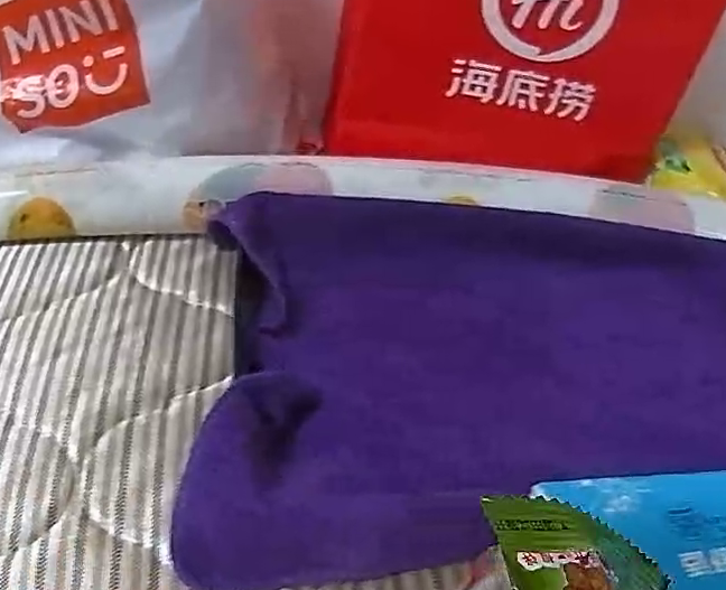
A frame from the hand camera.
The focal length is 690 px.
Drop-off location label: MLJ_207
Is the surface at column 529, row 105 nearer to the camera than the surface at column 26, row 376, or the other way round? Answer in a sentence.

The surface at column 26, row 376 and the surface at column 529, row 105 differ in depth, and the closer of them is the surface at column 26, row 376.

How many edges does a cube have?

A cube has 12 edges.

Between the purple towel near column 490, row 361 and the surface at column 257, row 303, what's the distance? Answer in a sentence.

Taking depth into account, the purple towel near column 490, row 361 and the surface at column 257, row 303 are 12.0 centimeters apart.

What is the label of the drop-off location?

The drop-off location is labelled MLJ_207.

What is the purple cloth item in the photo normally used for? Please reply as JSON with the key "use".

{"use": "drying or wiping things"}

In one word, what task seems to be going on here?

Folding

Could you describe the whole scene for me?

A purple cloth is spread over a striped, quilted surface, with one end folded and wrinkled. Behind it, past a pale border with pastel spots, stand a white bag with an orange-red logo and a bright red bag or box with white Chinese characters. A green snack packet and a blue package sit in the lower right corner.

